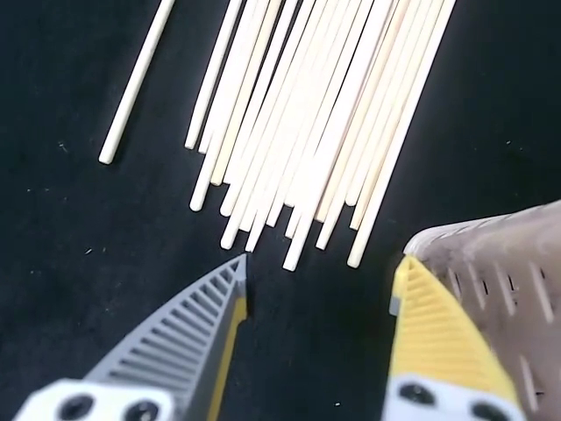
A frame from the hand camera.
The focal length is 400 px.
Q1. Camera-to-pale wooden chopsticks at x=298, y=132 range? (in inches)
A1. around 7.8 in

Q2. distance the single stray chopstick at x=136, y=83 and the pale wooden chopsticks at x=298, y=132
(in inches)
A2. around 3.3 in

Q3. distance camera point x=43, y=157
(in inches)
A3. around 7.7 in

